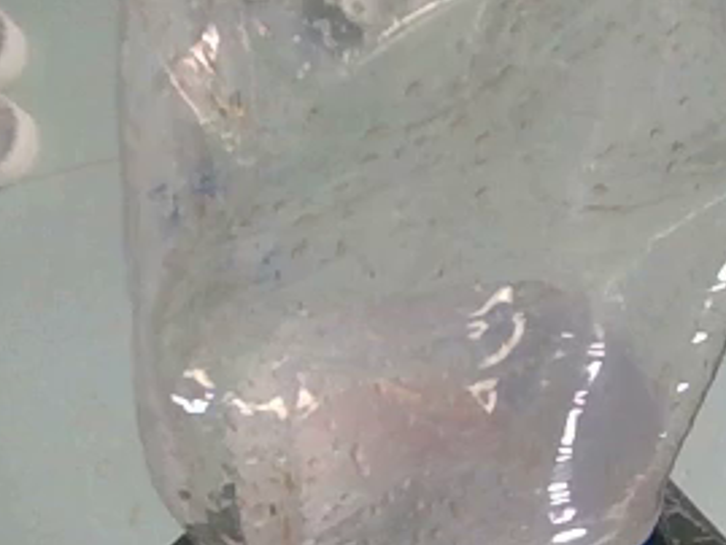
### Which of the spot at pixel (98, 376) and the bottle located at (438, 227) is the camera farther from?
The spot at pixel (98, 376)

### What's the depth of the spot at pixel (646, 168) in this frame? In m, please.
0.096 m

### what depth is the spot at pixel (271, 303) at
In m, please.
0.087 m

